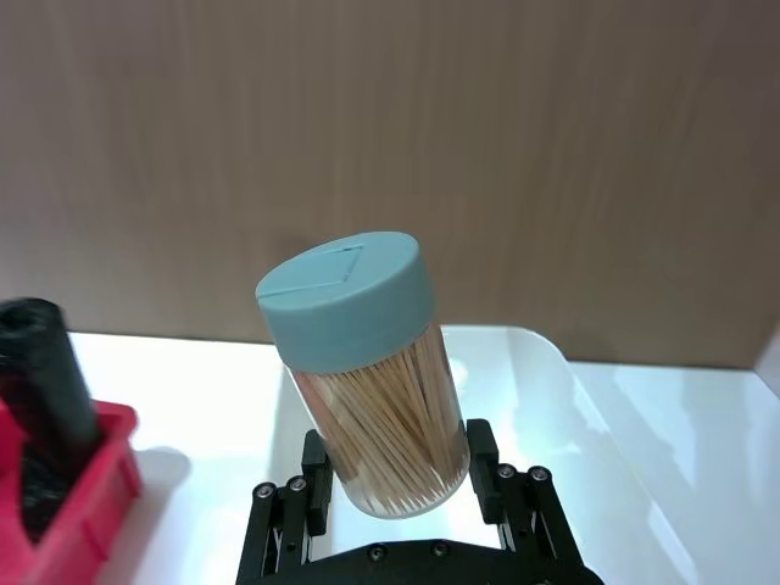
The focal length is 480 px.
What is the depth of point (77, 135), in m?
0.398
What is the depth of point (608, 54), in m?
0.353
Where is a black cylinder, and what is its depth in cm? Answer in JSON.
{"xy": [44, 393], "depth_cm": 26.6}
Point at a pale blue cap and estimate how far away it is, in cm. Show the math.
Location: (345, 304)
Endpoints: (269, 330), (428, 277)
Size in pixels = √((428 - 269)² + (330 - 277)²) = 168 px
Actual size ≈ 4.2 cm
Depth = focal length × actual size / size in pixels = 480 × 4.2 / 168 = 12.0 cm
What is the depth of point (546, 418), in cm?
35.3
